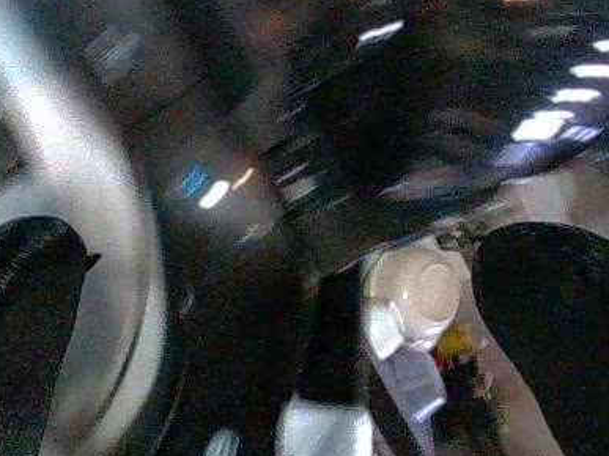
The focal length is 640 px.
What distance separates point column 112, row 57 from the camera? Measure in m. Approximately 0.363 m.
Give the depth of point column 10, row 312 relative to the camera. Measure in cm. Approximately 7.2 cm.
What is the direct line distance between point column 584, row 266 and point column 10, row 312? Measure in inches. Approximately 2.8 in.
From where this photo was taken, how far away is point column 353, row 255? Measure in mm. Approximately 387 mm.
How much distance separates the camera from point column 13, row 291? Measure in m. Approximately 0.075 m.
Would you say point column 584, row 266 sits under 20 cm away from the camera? Yes.
